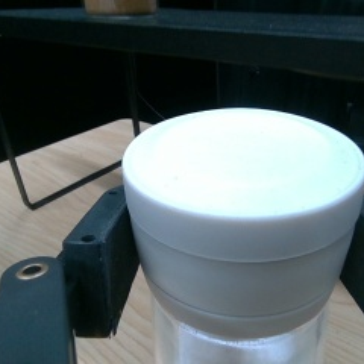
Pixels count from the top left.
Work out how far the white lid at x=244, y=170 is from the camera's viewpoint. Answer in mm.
66 mm

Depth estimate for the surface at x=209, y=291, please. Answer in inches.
2.5 in

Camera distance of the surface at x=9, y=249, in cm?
28.1 cm

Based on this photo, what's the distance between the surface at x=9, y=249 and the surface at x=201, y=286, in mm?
263 mm

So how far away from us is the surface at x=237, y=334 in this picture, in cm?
7.0 cm

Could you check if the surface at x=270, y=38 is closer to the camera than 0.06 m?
no

